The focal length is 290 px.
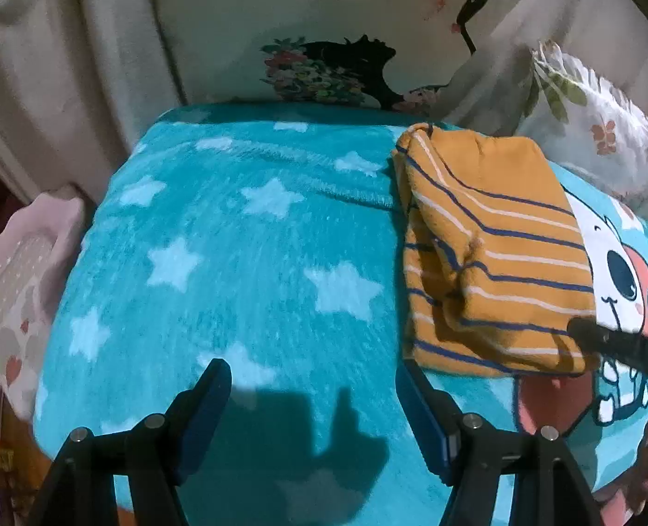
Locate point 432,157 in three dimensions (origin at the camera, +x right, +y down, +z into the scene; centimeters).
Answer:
(10.0, -9.8, 23.7)

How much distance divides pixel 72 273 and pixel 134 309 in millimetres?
109

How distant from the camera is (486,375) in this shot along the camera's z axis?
190 millimetres

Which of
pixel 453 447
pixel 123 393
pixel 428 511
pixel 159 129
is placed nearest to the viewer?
pixel 453 447

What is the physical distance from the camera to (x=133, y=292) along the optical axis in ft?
0.707

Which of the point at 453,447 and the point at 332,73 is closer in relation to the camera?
the point at 453,447

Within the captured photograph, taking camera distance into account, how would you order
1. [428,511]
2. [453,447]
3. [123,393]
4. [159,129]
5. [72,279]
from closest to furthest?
[453,447], [428,511], [123,393], [72,279], [159,129]

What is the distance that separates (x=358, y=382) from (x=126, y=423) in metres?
0.191

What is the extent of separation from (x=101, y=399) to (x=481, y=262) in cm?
32.3

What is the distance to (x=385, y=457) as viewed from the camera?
165 mm

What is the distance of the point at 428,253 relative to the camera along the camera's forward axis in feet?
0.703

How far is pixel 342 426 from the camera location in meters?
0.176

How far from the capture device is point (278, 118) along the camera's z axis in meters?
0.340

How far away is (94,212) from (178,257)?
0.557 meters

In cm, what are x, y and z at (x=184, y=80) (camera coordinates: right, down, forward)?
(-22.7, -31.3, 36.4)

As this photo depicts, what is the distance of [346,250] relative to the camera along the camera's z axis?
247mm

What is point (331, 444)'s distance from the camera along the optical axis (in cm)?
16.9

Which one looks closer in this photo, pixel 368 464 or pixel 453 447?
pixel 453 447

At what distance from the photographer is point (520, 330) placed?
0.163 m

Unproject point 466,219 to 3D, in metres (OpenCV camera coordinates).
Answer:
(0.111, -0.036, 0.202)

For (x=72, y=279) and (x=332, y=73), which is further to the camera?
(x=332, y=73)

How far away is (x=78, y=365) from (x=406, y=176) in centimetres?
36.5

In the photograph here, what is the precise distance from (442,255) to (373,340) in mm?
81
